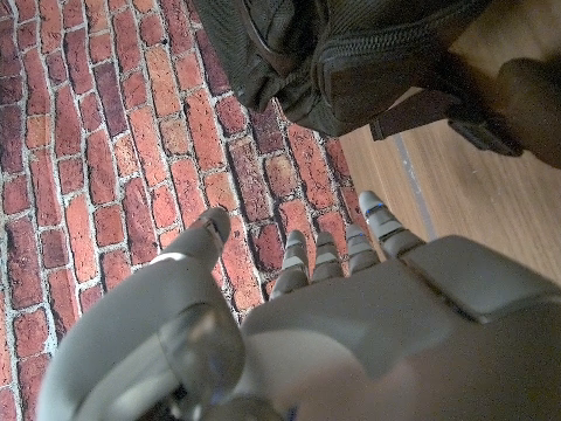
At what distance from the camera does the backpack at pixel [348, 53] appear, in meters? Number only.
0.117

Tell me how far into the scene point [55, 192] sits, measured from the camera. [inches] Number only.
24.4

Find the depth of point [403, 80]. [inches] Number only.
5.2

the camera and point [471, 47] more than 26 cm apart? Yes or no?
No.

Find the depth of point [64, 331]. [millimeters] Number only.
565

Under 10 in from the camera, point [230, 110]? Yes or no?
No.

